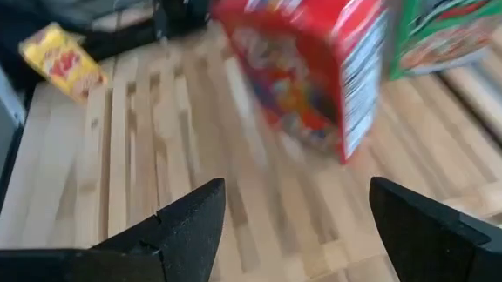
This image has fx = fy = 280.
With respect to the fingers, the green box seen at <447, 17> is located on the right.
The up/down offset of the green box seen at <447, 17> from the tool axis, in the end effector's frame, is 6.7 centimeters up.
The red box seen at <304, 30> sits 6.5 centimeters from the gripper's fingertips.
